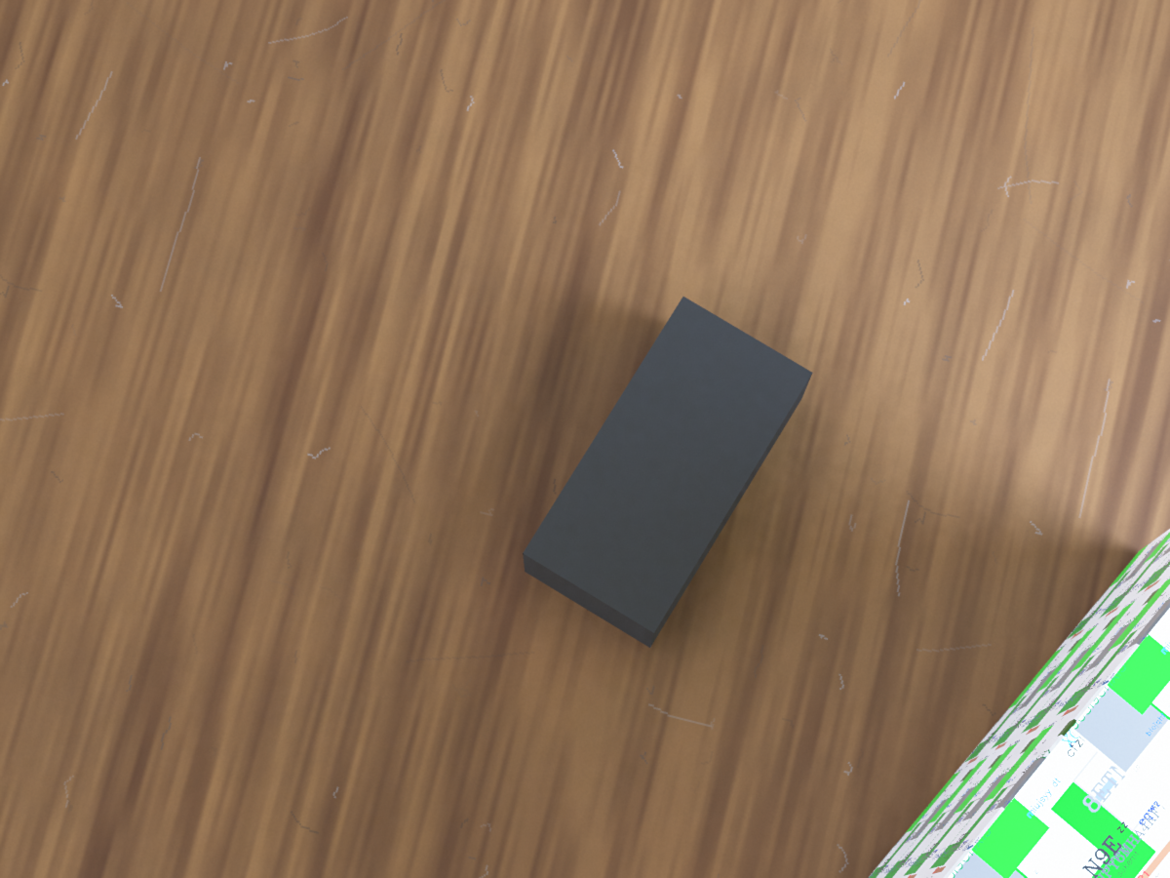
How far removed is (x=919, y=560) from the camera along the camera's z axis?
848 mm

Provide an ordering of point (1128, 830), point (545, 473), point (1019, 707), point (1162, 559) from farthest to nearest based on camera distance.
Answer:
point (545, 473) → point (1019, 707) → point (1162, 559) → point (1128, 830)

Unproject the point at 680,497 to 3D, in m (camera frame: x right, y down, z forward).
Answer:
(0.030, 0.019, 0.813)

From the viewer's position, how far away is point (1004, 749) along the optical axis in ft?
2.41

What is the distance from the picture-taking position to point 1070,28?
2.909 feet

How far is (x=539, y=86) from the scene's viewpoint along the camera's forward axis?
881 millimetres

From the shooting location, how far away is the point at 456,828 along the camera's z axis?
2.720ft

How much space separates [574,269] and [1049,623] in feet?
0.65

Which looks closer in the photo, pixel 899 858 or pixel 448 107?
pixel 899 858

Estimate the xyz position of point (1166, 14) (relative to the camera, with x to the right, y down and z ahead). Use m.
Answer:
(0.203, -0.148, 0.888)

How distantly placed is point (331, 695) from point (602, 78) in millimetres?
232

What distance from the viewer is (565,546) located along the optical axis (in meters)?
0.81

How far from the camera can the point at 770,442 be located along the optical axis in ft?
2.69

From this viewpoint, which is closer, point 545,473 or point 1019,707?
point 1019,707

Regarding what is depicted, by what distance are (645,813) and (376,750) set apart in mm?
91

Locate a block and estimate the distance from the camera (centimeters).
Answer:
(666, 471), 81.4 centimeters

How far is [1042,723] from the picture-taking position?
2.270 feet

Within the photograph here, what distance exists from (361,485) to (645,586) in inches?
4.30
